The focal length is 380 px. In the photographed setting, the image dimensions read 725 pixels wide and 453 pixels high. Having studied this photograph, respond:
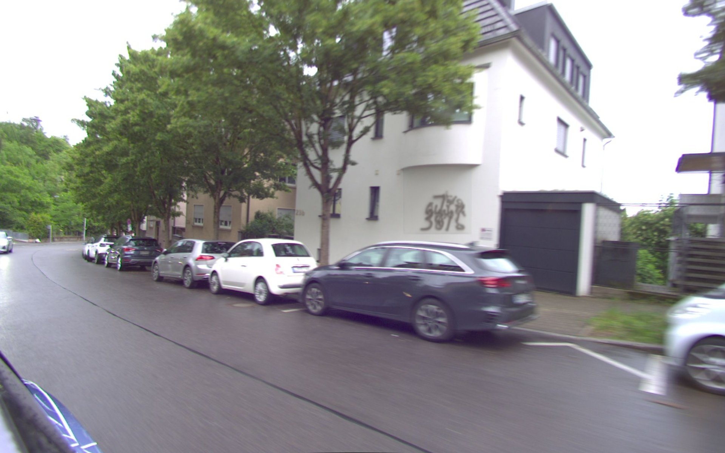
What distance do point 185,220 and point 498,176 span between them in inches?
1229

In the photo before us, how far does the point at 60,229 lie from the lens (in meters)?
73.0

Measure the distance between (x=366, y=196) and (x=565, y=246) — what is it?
704 centimetres

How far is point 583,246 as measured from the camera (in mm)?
9709

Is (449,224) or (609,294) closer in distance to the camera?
(609,294)

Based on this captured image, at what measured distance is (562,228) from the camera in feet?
33.5

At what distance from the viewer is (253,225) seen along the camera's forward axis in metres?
20.6

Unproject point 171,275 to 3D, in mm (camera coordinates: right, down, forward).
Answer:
(-5863, 1546, 11908)

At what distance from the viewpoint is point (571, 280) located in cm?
994

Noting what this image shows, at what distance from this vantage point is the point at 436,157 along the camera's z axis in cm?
1182

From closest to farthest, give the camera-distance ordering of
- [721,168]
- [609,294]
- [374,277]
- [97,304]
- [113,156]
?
[374,277] < [97,304] < [609,294] < [721,168] < [113,156]

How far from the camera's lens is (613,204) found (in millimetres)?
9434

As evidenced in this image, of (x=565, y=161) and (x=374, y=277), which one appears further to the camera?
(x=565, y=161)

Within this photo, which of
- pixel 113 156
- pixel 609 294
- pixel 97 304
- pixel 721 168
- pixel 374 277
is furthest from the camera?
pixel 113 156

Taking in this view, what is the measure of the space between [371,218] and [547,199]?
6.32m

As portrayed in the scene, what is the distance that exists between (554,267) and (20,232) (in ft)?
264

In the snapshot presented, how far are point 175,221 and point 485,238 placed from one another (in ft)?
101

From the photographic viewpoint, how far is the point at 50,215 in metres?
68.9

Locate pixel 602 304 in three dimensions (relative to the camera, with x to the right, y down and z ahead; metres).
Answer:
(5.63, 1.77, 8.64)

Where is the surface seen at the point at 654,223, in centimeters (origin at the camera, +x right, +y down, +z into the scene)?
(1606, -9, 2035)

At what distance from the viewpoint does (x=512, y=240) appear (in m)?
11.0

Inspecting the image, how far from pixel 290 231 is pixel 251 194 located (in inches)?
138
